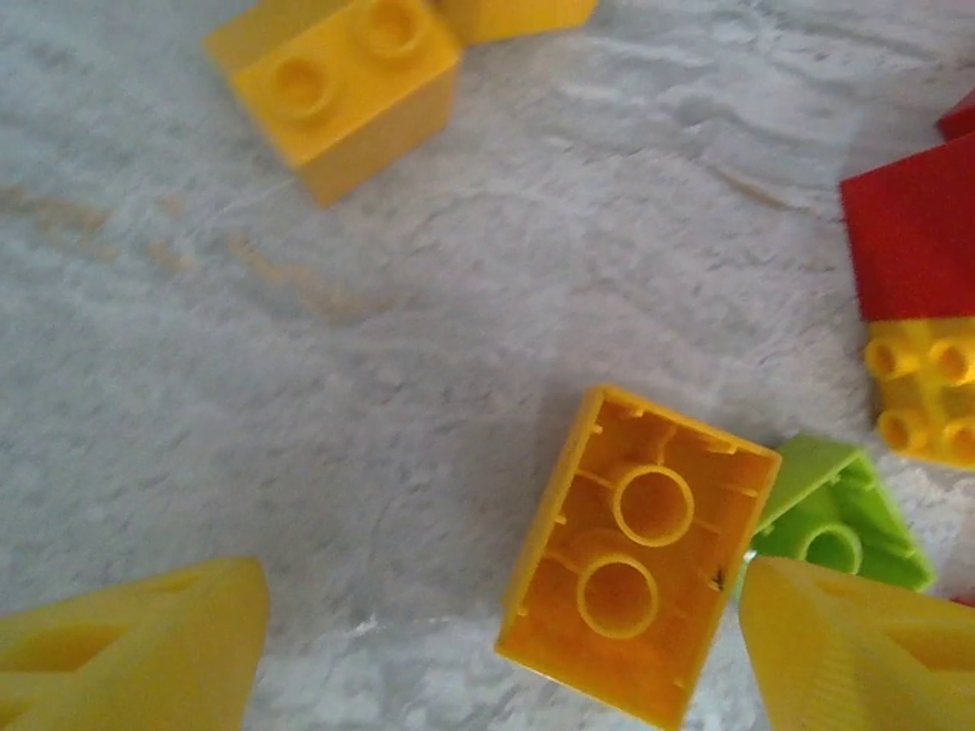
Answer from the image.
Prompt: Would tapping the red lego located at <908, 206> from the left move it closer to the middle of the image? Format: JSON
Response: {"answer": "no"}

Prompt: In this photo, which way should my eyes move to go from the yellow lego located at <668, 567> to the lime green lego located at <831, 517>, left or right? Format: JSON
Response: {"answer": "right"}

Prompt: If a cover slid in from the right edge of the image, would the yellow lego located at <668, 567> be hidden before or after the red lego located at <908, 206>? Format: JSON
Response: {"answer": "after"}

Prompt: Counting pixel rows from the top of the image, which of the red lego located at <908, 206> or the lime green lego located at <831, 517> has the higher row index? Format: JSON
Response: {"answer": "the lime green lego"}

Prompt: With pixel columns counted from the left edge, is the centre column minus the lime green lego located at <831, 517>'s column positive or negative? Format: JSON
Response: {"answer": "negative"}

